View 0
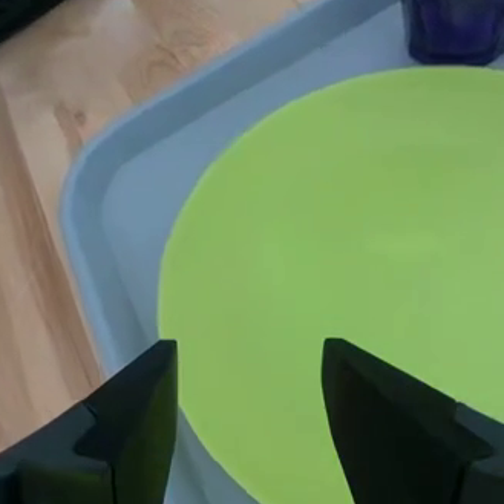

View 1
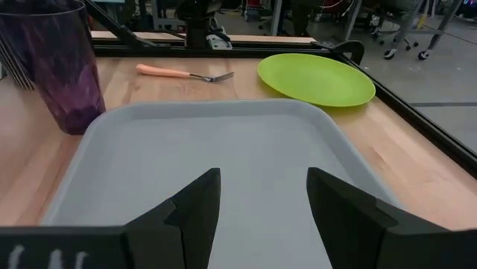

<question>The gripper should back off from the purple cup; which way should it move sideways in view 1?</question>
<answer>right</answer>
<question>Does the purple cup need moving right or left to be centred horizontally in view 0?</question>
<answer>left</answer>
